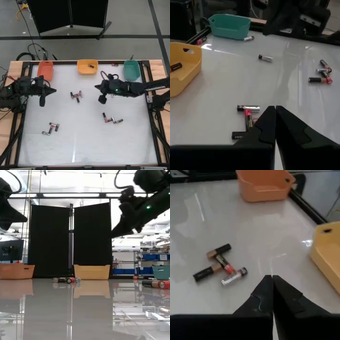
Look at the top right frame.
Distance from the claw tips to the yellow bin at (x=172, y=68) is estimated at 0.383 metres.
